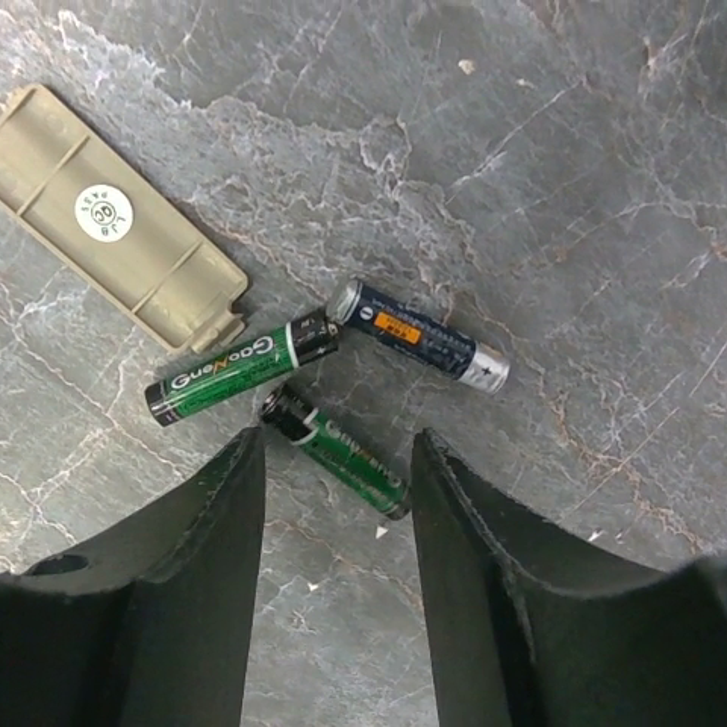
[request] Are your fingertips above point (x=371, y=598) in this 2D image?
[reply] yes
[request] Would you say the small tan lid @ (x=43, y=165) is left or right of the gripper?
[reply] left
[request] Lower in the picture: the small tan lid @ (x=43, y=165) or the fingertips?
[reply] the fingertips
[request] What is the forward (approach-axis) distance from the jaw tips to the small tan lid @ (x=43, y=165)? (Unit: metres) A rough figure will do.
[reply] 0.03
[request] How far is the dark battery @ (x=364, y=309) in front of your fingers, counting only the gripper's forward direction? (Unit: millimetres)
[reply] 13
